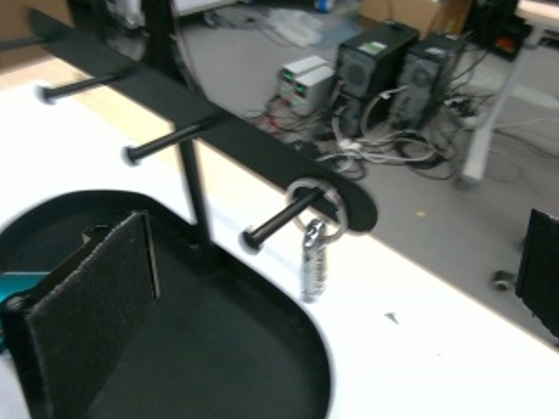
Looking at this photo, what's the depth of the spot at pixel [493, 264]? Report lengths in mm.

Roughly 1230 mm

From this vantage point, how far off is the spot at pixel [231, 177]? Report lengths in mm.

Roughly 427 mm

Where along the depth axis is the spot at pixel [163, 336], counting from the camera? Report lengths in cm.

Roughly 29.3 cm

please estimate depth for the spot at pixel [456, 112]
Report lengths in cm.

Roughly 176.5 cm

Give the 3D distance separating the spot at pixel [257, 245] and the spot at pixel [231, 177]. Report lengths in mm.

Roughly 306 mm

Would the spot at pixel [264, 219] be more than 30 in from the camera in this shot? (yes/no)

No

